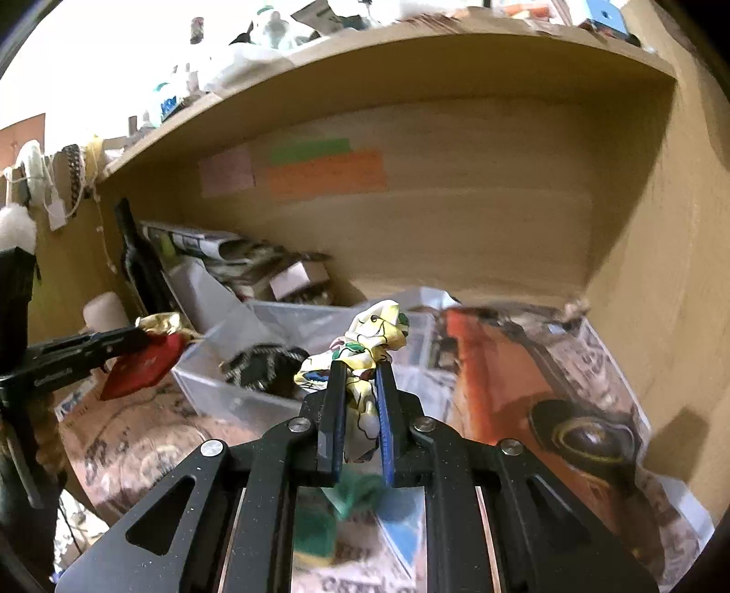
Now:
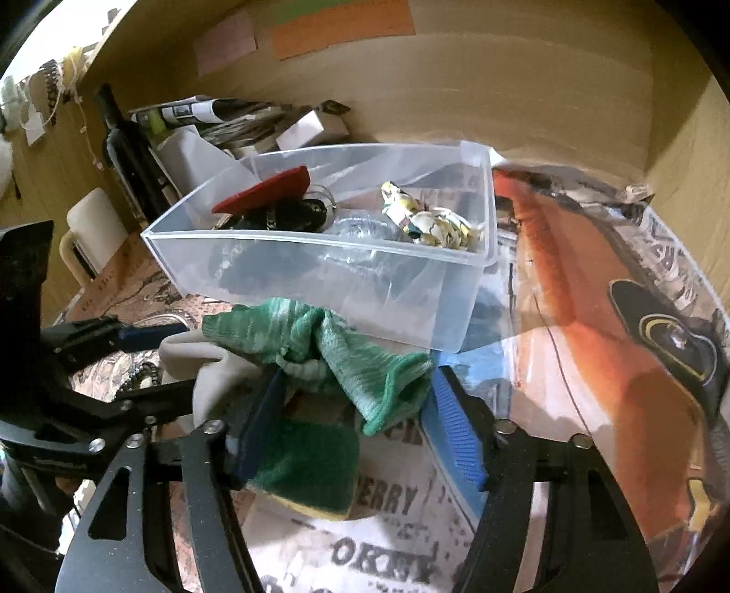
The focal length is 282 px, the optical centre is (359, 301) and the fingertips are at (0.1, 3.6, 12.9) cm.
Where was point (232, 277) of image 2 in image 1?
[241, 410]
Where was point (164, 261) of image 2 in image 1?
[186, 387]
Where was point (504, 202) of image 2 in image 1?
[451, 344]
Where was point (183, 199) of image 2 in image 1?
[200, 340]
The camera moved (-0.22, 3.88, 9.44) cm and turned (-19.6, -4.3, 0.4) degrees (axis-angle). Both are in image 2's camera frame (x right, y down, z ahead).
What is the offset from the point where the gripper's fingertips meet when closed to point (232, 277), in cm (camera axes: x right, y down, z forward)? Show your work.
Match in image 1: (241, 410)
Lens distortion: too large to triangulate
Estimated depth: about 18.5 cm
Right of the camera: about -9.0 cm
Down from the camera: about -1.7 cm
Offset = (right, down, depth) - fingertips = (-9.0, -1.7, 18.5) - (0.1, 3.6, 12.9) = (-9.1, -5.3, 5.6) cm
If I closed now, would that point be between the fingertips? no
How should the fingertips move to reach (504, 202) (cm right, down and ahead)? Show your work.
Match in image 1: (451, 344)
Lens distortion: too large to triangulate
Estimated depth: about 26.5 cm
Right of the camera: about 15.9 cm
Down from the camera: about -10.8 cm
Offset = (right, down, depth) - fingertips = (15.9, -10.8, 26.5) - (0.1, 3.6, 12.9) = (15.8, -14.4, 13.6) cm
If I closed now, would that point be between the fingertips? no
